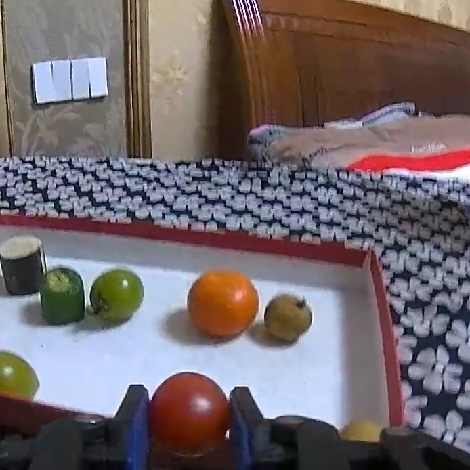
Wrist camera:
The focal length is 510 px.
Along the horizontal axis of the image, is the small orange at x=223, y=301 left or right of the green tomato at x=118, y=289?
Right
Is the green tomato at x=118, y=289 narrow enough for gripper fingers that max out at 0.06m? (yes/no)
Yes
Quick check: is the small orange at x=223, y=301 more than 0.02m wide? (yes/no)
Yes
